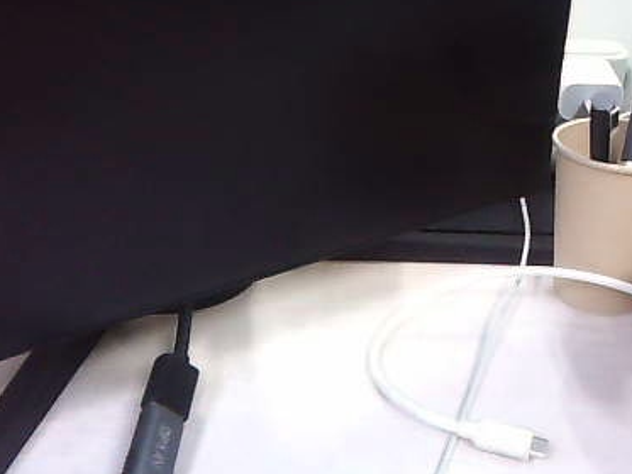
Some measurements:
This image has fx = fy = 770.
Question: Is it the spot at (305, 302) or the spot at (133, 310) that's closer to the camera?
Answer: spot at (133, 310)

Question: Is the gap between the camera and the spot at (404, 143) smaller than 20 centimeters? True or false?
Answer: False

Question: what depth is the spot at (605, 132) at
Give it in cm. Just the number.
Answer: 41.6

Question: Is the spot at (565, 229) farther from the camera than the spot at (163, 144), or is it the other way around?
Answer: spot at (565, 229)

